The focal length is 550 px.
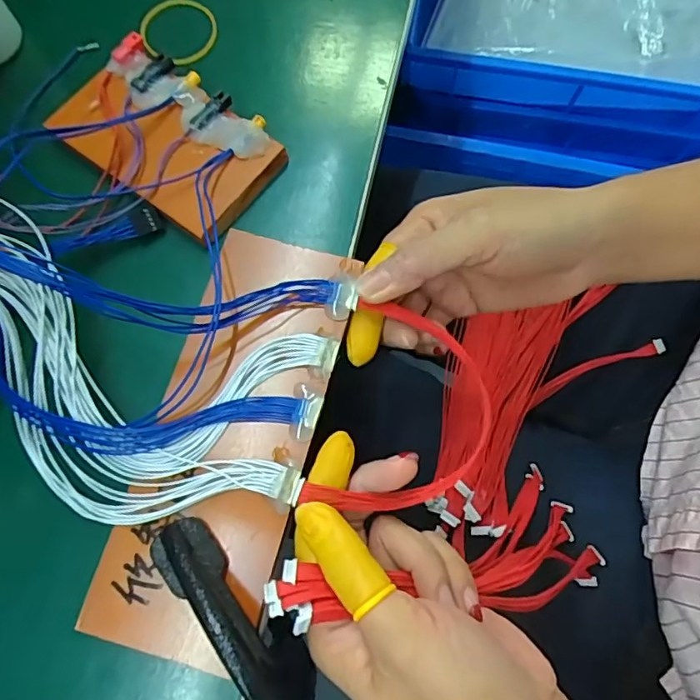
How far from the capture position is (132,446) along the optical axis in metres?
0.251

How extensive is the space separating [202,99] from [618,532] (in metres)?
0.366

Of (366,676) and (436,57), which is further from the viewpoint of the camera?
(436,57)

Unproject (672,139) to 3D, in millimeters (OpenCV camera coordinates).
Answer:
(399, -261, 677)

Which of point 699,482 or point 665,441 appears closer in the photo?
point 699,482

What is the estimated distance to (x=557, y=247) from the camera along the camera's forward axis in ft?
0.884

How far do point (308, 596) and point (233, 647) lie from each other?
0.111 ft

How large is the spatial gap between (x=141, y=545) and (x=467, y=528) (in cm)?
19.1

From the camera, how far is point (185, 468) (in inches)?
9.74

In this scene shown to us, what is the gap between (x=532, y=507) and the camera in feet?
1.140

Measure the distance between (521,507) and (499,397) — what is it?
7.9 cm

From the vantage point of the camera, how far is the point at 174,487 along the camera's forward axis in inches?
9.68

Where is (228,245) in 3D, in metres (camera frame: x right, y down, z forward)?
(-0.064, -0.055, 0.288)

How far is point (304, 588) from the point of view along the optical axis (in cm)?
22.2

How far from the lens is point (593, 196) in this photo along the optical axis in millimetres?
286

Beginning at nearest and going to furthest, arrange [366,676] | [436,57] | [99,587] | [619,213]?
[366,676], [99,587], [619,213], [436,57]

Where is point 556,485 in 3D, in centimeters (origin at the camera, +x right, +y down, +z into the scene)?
(13.8, 9.1, 36.6)

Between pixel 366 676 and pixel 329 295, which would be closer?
pixel 366 676

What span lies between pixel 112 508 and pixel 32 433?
5.4 cm

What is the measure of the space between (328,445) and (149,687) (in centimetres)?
12.7

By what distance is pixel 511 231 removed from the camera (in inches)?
10.04

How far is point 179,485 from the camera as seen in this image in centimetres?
24.6

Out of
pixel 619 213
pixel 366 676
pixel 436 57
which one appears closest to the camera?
pixel 366 676
